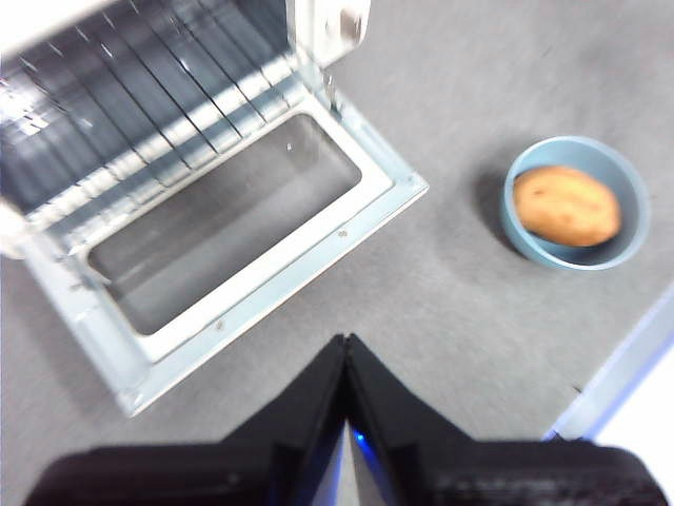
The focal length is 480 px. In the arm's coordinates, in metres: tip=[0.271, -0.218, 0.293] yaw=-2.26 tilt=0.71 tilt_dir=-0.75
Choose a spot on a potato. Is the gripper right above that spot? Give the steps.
Potato: at (565, 206)
Going straight down, the gripper lands at: (330, 410)
Error right in the picture: about 0.195 m
Error up in the picture: about 0.162 m
Picture right, in the arm's axes = (cos(yaw), sin(yaw)) = (cos(-2.26), sin(-2.26)) = (-0.636, -0.772)
Picture up, in the arm's axes = (-sin(yaw), cos(yaw)) = (0.772, -0.636)
Move = error right * picture right + error up * picture up = 0.195 * (-0.636, -0.772) + 0.162 * (0.772, -0.636) = (0.001, -0.254) m
Target = tip + move = (0.271, -0.218) + (0.001, -0.254) = (0.272, -0.472) m
Distance to move = sqrt(0.001^2 + (-0.254)^2) = 0.254 m
Lined up (within 0.02 m)? 0.254 >= 0.02, so no
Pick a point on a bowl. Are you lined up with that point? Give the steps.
Bowl: at (583, 153)
Going straight down, the gripper lands at: (330, 410)
Error right in the picture: about 0.223 m
Error up in the picture: about 0.216 m
Picture right, in the arm's axes = (cos(yaw), sin(yaw)) = (cos(-2.26), sin(-2.26)) = (-0.636, -0.772)
Picture up, in the arm's axes = (-sin(yaw), cos(yaw)) = (0.772, -0.636)
Move = error right * picture right + error up * picture up = 0.223 * (-0.636, -0.772) + 0.216 * (0.772, -0.636) = (0.025, -0.310) m
Target = tip + move = (0.271, -0.218) + (0.025, -0.310) = (0.296, -0.528) m
Distance to move = sqrt(0.025^2 + (-0.310)^2) = 0.311 m
Lined up (within 0.02 m)? 0.311 >= 0.02, so no
